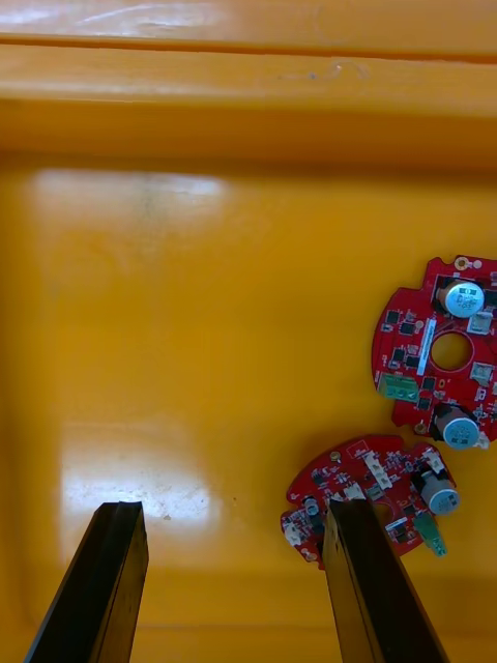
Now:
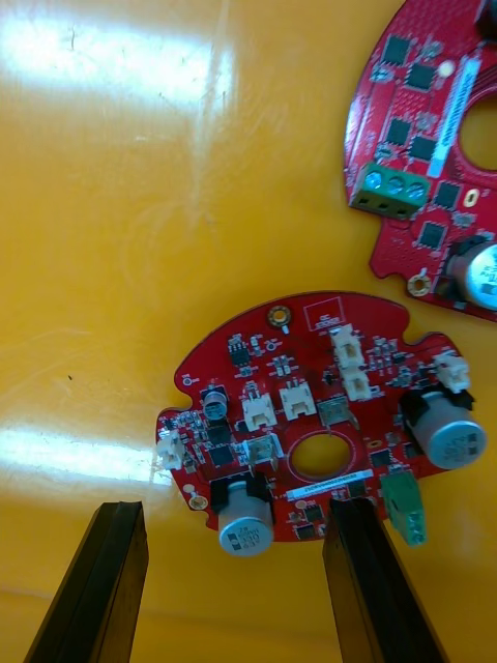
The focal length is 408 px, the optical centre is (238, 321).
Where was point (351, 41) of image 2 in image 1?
[368, 313]
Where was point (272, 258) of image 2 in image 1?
[338, 421]
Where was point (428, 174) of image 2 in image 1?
[417, 374]
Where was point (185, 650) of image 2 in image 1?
[309, 651]
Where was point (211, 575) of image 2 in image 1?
[319, 601]
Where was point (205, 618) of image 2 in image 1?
[317, 630]
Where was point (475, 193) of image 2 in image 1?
[443, 381]
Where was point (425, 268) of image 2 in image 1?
[422, 420]
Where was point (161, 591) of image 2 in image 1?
[288, 615]
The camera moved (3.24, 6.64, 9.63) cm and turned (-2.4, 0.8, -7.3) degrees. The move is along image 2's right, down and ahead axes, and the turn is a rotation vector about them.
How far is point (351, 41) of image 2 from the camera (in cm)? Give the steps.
In image 1: (368, 313)
Lens distortion: small
With the camera's turn undone = (368, 313) rotated by (2.4, -0.8, 7.3) degrees = (363, 312)
Parallax in y = 312 - 41 = 271 px
Pixels from centre = 312 - 321 = -9 px
Depth = (focal length * move down - pixels from centre * move ahead) / parallax = (408 * 6.64 - (-9) * 9.63) / 271 = (2709.12 - (-86.67)) / 271 = 2795.79 / 271 = 10.3 cm
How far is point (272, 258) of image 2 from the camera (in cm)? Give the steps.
In image 1: (338, 421)
Lens distortion: small
With the camera's turn undone = (338, 421) rotated by (2.4, -0.8, 7.3) degrees = (319, 414)
Parallax in y = 414 - 258 = 156 px
Pixels from centre = 414 - 321 = 93 px
Depth = (focal length * move down - pixels from centre * move ahead) / parallax = (408 * 6.64 - 93 * 9.63) / 156 = (2709.12 - 895.59) / 156 = 1813.53 / 156 = 11.6 cm
